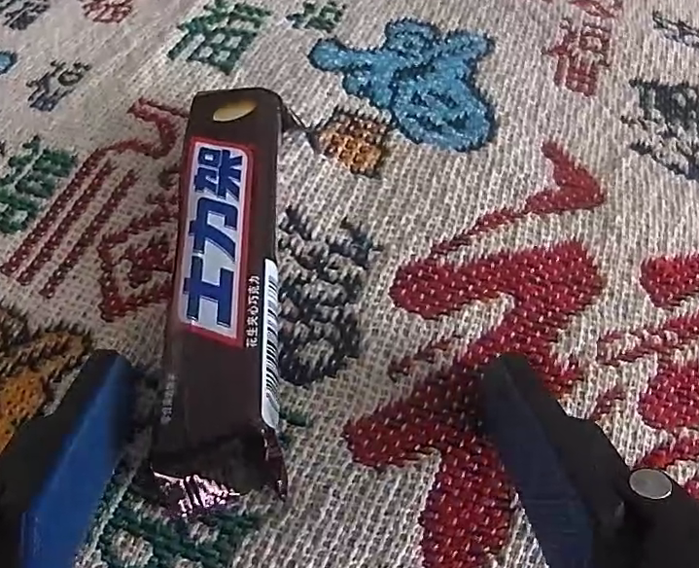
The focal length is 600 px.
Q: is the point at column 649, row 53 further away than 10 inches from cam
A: Nope.
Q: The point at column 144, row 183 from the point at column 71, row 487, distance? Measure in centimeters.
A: 9.0 centimeters.
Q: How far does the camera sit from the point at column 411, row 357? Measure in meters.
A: 0.127 meters.
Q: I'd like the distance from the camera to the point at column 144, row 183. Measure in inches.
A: 5.8 inches.
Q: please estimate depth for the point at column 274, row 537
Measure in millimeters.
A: 106 millimeters.
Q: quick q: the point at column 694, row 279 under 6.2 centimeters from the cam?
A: Nope.
